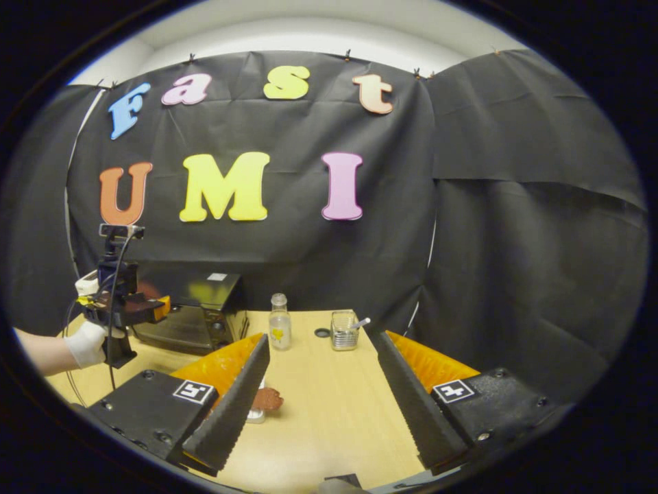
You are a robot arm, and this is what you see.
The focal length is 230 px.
> Looking at this photo, what's the depth of the small white tray at (255, 414)? Use centimeters.
Close to 27.9 centimeters.
> Kindly provide the distance between the table at (332, 405) and the oven at (192, 312). Use centimeters.
Roughly 38.0 centimeters in a straight line.
> From where this photo was taken, how far away is pixel (356, 285)? Use centimeters.
About 86.4 centimeters.
> Which object, the table at (332, 405) or the oven at (192, 312), has more distance to the camera?
The oven is deeper.
> Can you tell how far the small dark disc at (323, 333) is from the camera? Use centimeters.
I'd estimate 60.5 centimeters.
